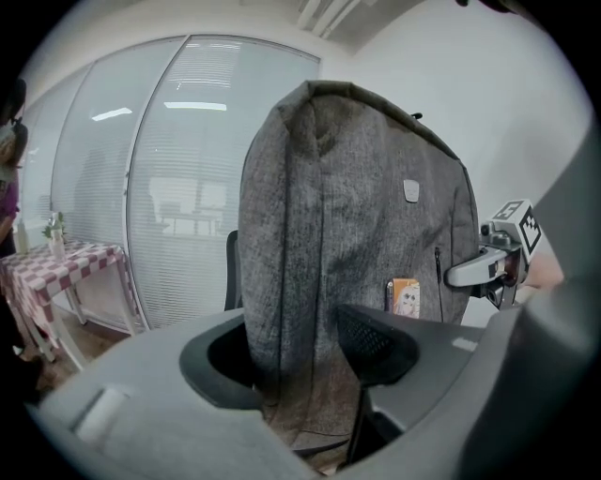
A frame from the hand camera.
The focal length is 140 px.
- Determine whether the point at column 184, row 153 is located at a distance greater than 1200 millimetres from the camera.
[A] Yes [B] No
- B
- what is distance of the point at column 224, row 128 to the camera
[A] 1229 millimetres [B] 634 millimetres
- B
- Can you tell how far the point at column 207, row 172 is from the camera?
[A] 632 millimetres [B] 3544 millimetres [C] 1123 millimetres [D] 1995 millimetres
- A
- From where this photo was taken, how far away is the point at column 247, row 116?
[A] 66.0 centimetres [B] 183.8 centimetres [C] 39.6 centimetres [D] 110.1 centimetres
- A
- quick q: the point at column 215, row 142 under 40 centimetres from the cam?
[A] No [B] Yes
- A
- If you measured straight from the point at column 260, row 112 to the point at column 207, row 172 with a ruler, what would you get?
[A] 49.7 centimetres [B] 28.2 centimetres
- A
